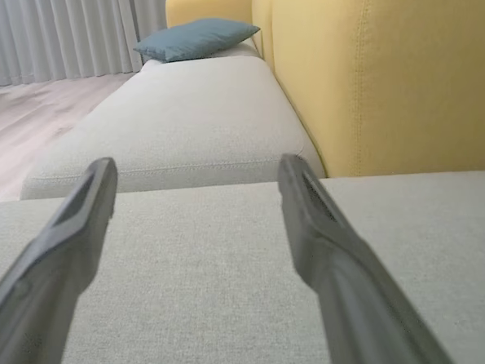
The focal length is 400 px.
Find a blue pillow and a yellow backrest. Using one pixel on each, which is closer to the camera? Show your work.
Blue pillow: pixel (193, 40), depth ≈ 176.8 cm
Yellow backrest: pixel (414, 24), depth ≈ 52.7 cm
Comparison: 52.7 < 176.8
Answer: yellow backrest
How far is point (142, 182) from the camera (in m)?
0.693
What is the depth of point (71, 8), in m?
3.820
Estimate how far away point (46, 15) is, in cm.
386.6
